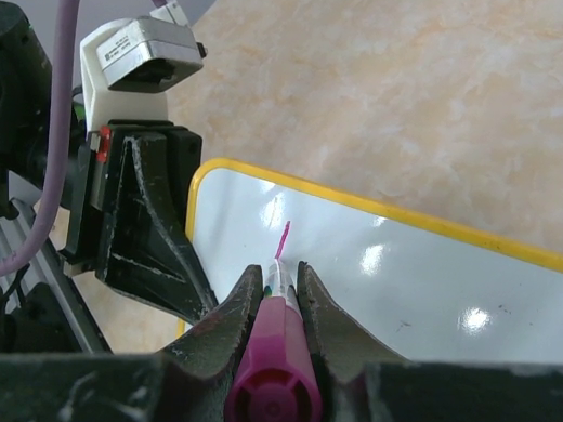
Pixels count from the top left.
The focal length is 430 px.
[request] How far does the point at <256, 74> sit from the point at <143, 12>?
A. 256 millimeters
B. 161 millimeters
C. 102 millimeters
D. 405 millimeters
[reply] A
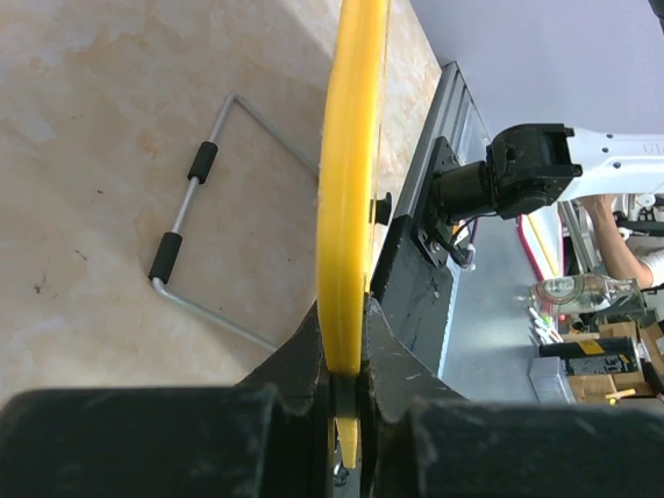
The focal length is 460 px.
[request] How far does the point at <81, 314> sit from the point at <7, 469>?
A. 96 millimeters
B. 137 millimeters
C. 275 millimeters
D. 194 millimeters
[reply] D
